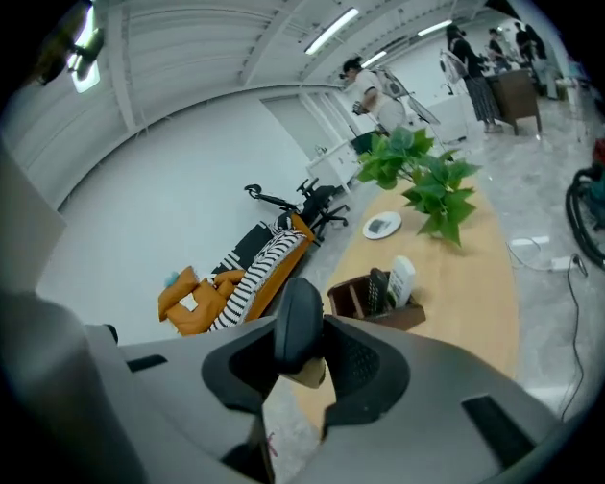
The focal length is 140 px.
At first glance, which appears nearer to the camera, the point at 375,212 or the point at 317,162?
the point at 375,212

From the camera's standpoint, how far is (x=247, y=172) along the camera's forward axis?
6.061ft

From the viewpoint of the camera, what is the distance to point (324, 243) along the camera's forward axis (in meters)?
1.69

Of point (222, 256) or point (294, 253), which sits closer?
point (294, 253)

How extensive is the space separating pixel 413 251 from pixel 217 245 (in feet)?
5.92

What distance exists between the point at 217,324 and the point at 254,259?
78.1 centimetres

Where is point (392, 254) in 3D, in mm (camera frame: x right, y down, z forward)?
(271, 36, 395)

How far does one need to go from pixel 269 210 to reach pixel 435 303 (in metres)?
2.01

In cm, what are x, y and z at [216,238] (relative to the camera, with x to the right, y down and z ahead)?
(-101.9, -4.1, 158.1)

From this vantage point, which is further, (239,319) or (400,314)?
(239,319)

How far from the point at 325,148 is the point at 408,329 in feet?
10.91

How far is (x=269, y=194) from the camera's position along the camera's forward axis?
183.0 cm

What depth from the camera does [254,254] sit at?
1.69 m

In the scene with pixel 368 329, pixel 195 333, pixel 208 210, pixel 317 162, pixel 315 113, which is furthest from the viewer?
pixel 315 113

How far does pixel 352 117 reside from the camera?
11.723 feet

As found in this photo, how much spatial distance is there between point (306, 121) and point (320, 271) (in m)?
3.38

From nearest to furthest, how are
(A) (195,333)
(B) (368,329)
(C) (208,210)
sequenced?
1. (B) (368,329)
2. (A) (195,333)
3. (C) (208,210)

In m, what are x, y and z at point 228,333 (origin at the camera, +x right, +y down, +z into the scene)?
(-0.041, 0.050, 0.067)

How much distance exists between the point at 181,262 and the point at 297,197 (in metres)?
1.84

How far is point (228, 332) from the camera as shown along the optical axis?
6.8 centimetres

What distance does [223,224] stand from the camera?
1639 millimetres

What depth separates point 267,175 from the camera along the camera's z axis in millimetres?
2025

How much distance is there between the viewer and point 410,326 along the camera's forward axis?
0.22 metres
